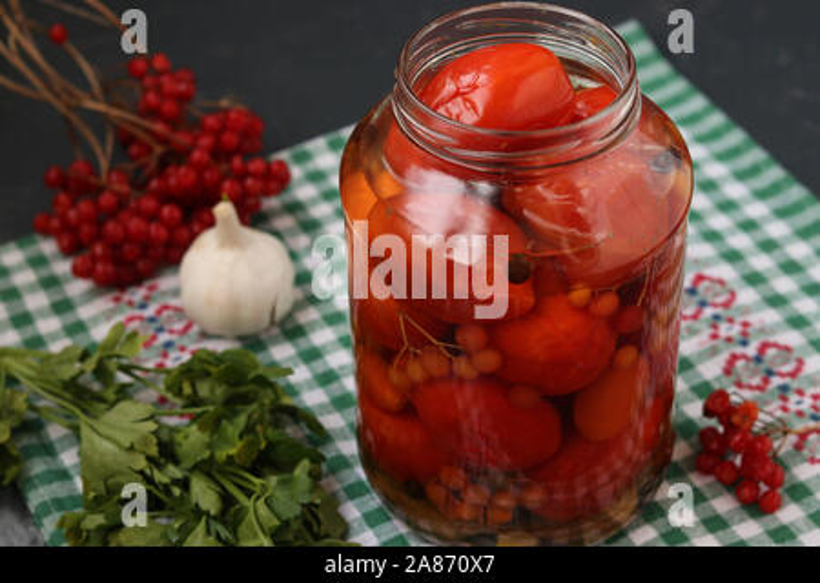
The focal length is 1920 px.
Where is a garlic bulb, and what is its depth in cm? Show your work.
Position in the image: (235, 277)
Edge pixels: (219, 203), (248, 332)
Size in the image = sqrt((248 - 219)^2 + (332 - 203)^2) = 132 px
Real size: about 5.3 cm
Distance = focal length * real size / size in the image = 1920 * 5.3 / 132 = 77.1 cm
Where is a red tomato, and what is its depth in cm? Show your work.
Position in the image: (487, 102)
Edge pixels: (385, 155), (560, 64)
Size in the image = sqrt((560 - 385)^2 + (155 - 64)^2) = 197 px
Real size: about 6.2 cm
Distance = focal length * real size / size in the image = 1920 * 6.2 / 197 = 60.4 cm
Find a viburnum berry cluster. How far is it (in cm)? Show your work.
Position in the image: (159, 183)
Edge pixels: (64, 254), (250, 112)
Size in the image = sqrt((250 - 64)^2 + (254 - 112)^2) = 234 px
Real size: about 9.9 cm
Distance = focal length * real size / size in the image = 1920 * 9.9 / 234 = 81.2 cm
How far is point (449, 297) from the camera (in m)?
0.610
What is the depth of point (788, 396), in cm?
73.5
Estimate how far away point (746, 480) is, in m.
0.697
